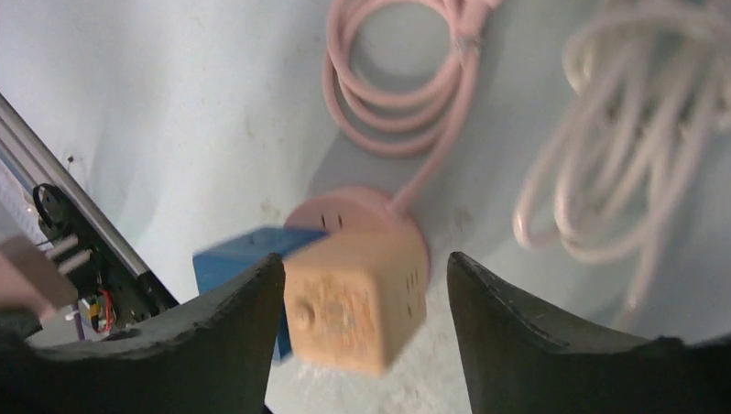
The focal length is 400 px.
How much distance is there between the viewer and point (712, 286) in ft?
0.611

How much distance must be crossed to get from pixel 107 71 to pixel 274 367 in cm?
30.8

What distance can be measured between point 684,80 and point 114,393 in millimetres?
211

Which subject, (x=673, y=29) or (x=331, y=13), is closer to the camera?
(x=673, y=29)

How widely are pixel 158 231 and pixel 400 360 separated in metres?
0.261

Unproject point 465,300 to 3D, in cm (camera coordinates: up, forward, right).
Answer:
(-2.8, 11.9, 3.0)

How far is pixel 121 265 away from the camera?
40.8 centimetres

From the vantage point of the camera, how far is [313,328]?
193mm

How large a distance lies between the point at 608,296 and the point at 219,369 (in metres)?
0.203

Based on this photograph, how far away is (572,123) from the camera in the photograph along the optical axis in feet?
0.535

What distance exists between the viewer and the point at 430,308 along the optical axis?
260mm

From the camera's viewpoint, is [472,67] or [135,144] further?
[135,144]

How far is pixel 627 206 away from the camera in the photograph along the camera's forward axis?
0.639ft

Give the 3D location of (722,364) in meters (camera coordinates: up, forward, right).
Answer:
(-0.015, 0.036, 0.034)

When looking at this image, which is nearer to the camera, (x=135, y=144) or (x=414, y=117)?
(x=414, y=117)

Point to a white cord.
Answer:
(648, 72)

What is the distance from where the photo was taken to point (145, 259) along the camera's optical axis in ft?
1.317

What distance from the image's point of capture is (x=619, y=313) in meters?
0.206
